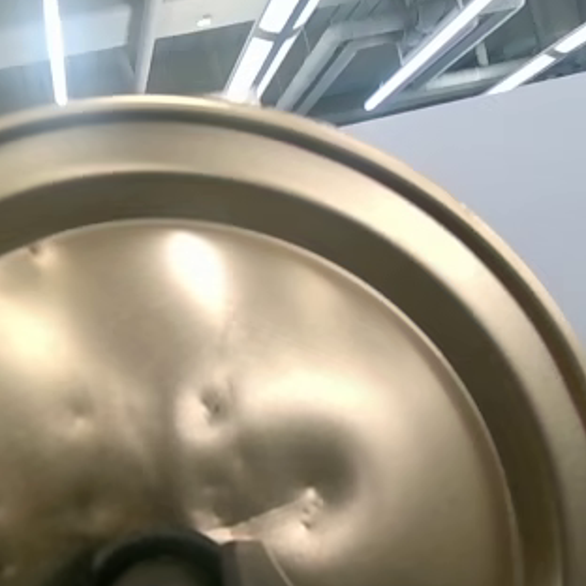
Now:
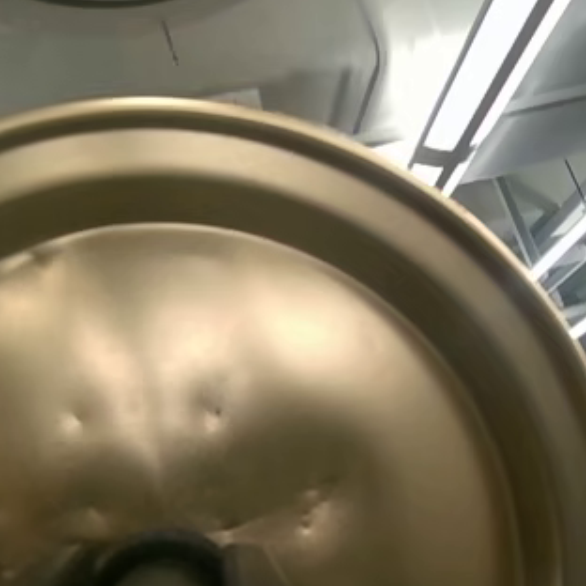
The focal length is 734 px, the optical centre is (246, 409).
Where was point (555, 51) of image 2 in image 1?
out of view
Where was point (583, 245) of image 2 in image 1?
out of view
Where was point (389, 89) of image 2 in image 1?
out of view
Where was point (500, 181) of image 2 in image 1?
out of view
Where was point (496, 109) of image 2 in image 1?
out of view
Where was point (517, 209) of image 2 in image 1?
out of view
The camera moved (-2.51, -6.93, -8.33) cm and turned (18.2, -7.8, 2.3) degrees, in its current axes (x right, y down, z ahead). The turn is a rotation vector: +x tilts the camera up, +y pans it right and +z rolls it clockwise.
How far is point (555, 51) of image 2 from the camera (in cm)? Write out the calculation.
In image 1: out of view, so can't triangulate
Depth ≈ 236.7 cm
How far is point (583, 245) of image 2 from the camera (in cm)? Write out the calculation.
In image 1: out of view, so can't triangulate
Depth ≈ 482.4 cm
